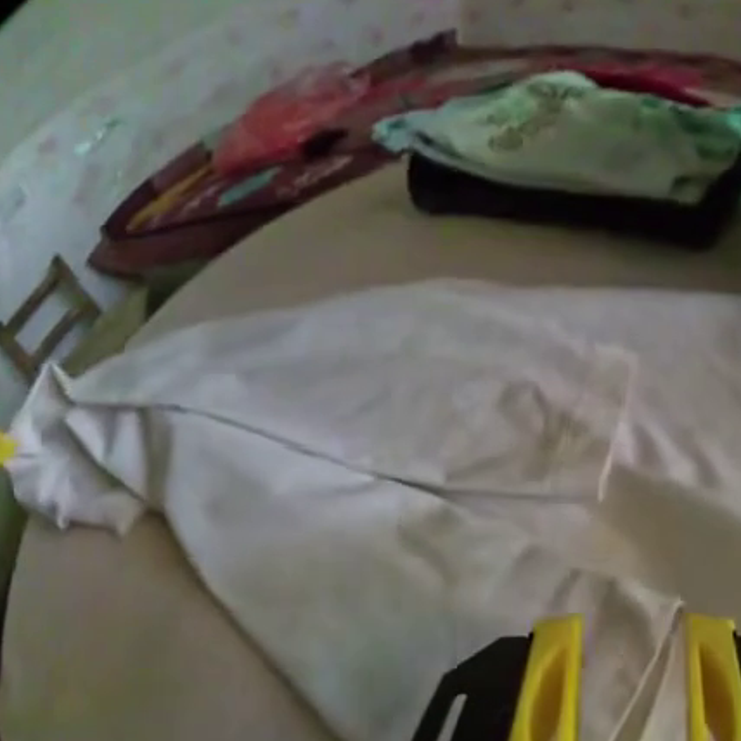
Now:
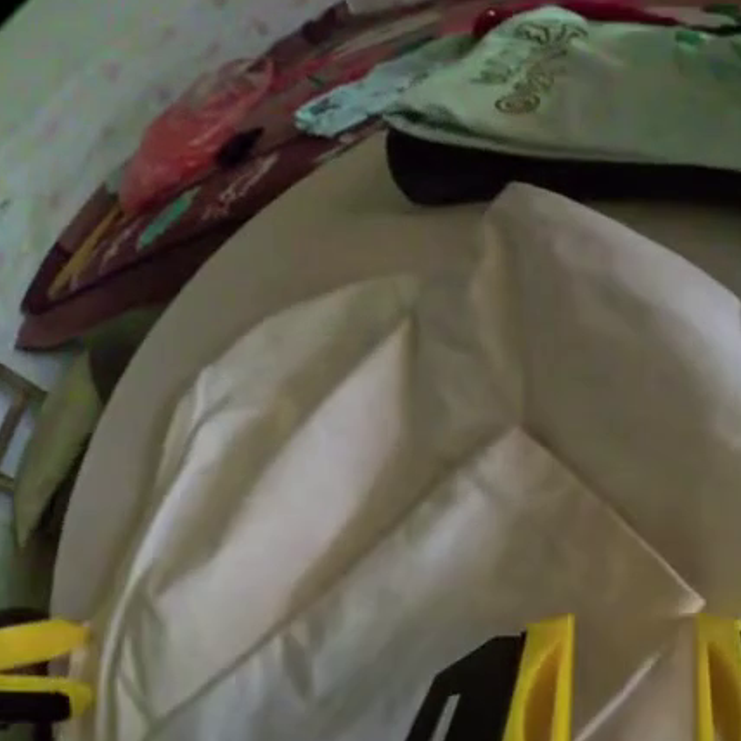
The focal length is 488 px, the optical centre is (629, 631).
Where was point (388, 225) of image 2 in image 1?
[397, 225]
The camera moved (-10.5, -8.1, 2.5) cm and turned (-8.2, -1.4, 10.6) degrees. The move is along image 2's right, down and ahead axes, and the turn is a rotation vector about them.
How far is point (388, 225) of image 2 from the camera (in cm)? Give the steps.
Match in image 1: (397, 225)
Lens distortion: too large to triangulate
Estimated depth ≈ 25.8 cm
